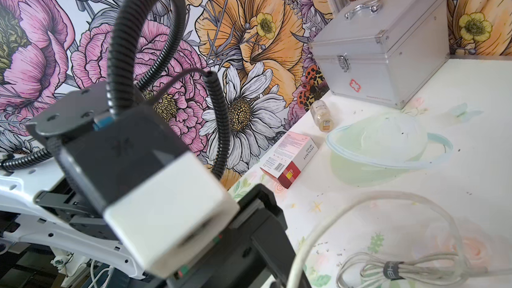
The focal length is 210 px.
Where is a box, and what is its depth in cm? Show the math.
Pixel: (295, 149)
Endpoints: (272, 178), (303, 135)
Size in the image = sqrt((303 - 272)**2 + (178 - 135)**2) = 53 px
True size ~ 13.2 cm
Depth = focal length * true size / size in the image = 210 * 13.2 / 53 = 52.3 cm
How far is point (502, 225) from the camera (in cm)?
26.3
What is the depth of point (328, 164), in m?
0.497
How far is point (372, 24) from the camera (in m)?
0.409
